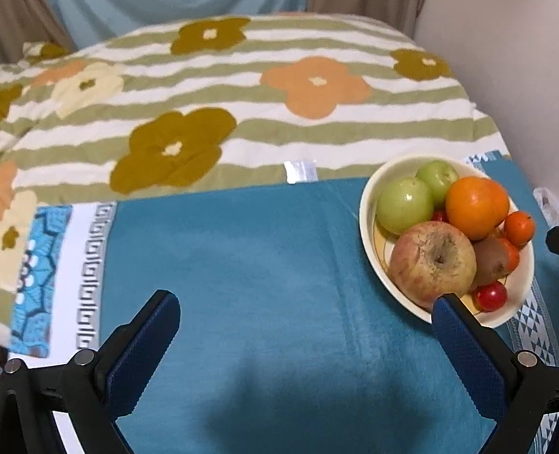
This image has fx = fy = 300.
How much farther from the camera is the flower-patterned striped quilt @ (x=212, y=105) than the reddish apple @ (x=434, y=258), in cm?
45.8 cm
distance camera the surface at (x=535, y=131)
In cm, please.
62.8 cm
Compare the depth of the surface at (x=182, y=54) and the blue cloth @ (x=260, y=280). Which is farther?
the surface at (x=182, y=54)
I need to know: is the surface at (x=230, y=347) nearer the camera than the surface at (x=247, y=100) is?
yes
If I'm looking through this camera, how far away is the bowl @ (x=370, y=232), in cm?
26.0 cm
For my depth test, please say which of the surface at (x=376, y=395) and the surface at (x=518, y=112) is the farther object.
the surface at (x=518, y=112)
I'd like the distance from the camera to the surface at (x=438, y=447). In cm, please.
17.5 cm
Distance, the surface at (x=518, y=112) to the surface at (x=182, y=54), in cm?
110.5 cm
